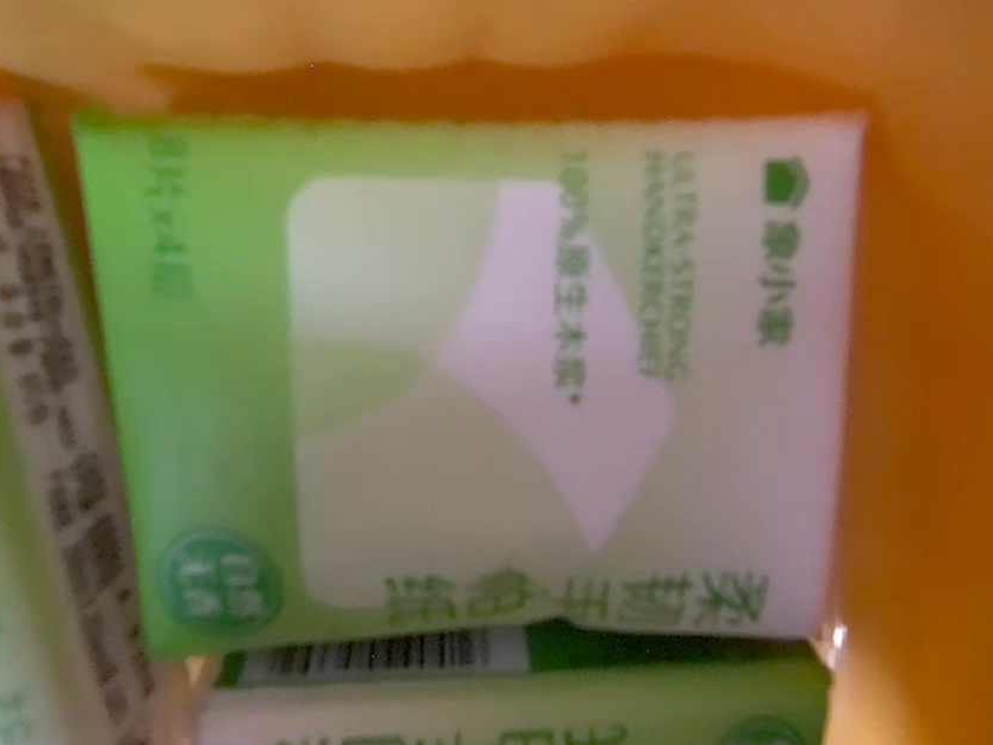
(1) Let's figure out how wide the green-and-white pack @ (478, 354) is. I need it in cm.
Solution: 4.8 centimetres.
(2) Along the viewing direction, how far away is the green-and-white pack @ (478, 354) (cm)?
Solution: 7.9 centimetres.
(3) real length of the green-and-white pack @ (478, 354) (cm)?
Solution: 7.4 centimetres.
